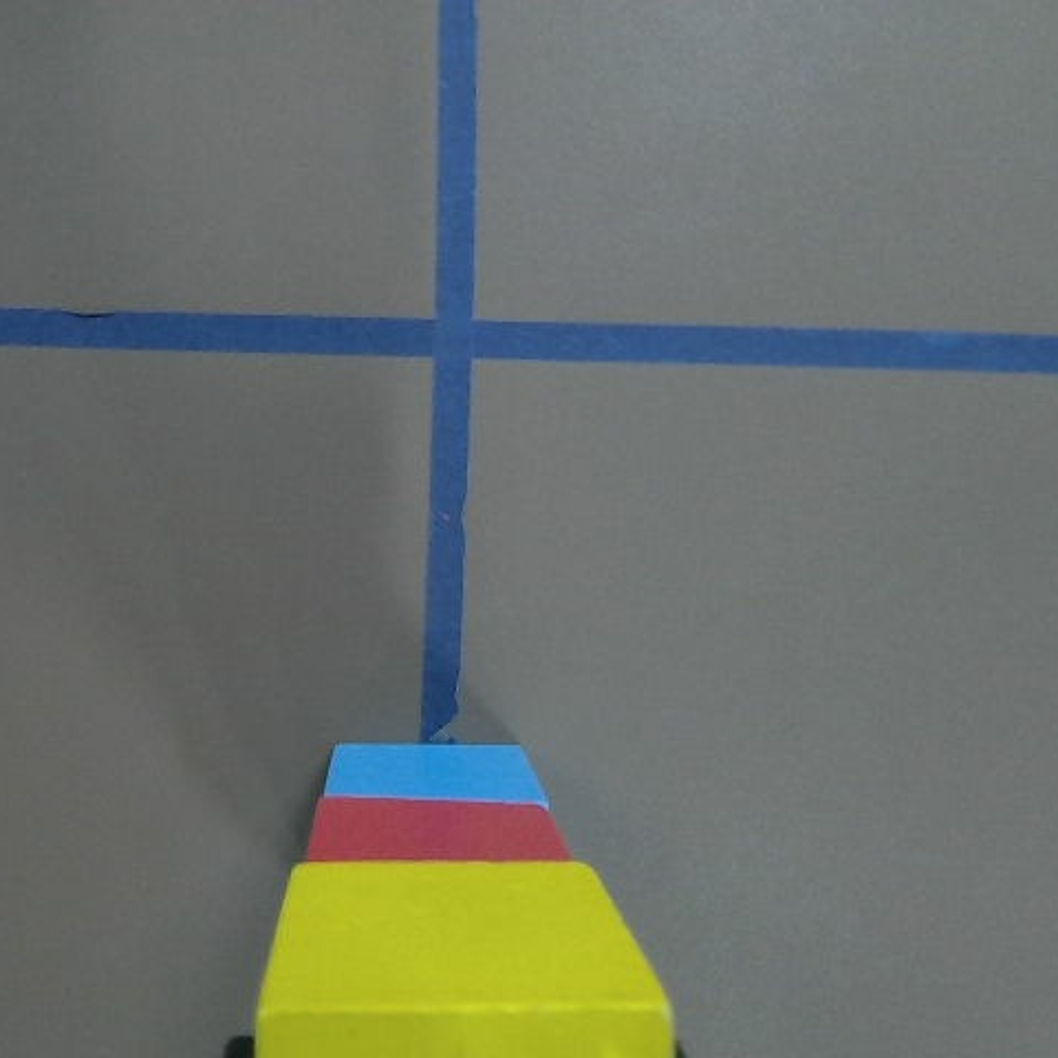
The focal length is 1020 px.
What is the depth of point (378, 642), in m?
0.273
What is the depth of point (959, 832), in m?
0.272
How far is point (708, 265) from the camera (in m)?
0.266
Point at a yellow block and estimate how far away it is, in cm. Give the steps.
Location: (402, 959)
Endpoints: (272, 959), (644, 959)
Size in pixels = 644 − 272 = 372 px
True size ≈ 5.2 cm
Distance = focal length × true size ÷ size in pixels = 1020 × 5.2 ÷ 372 = 14.3 cm
